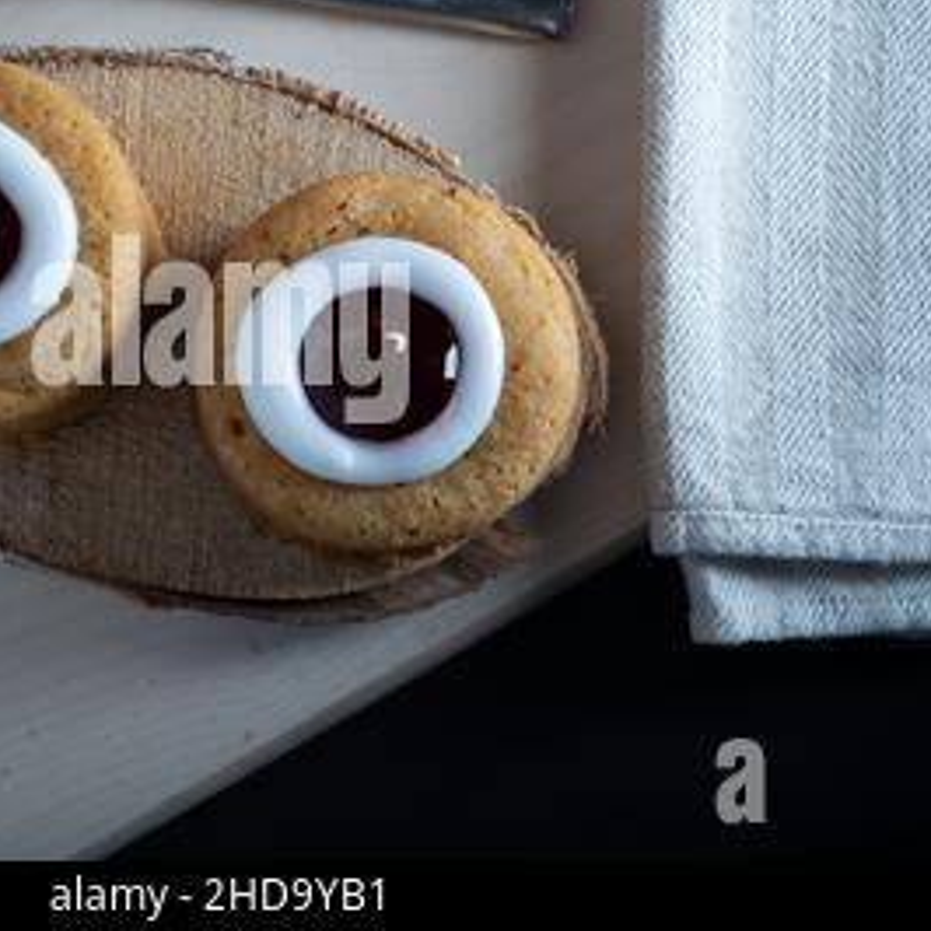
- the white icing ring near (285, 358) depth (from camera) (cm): 42.5
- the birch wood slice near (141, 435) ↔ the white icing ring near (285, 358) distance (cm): 4.3
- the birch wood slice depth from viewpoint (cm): 46.0
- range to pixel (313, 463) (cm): 42.8
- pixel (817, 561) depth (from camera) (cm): 47.9
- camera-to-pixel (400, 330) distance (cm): 42.5
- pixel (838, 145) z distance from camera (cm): 47.5
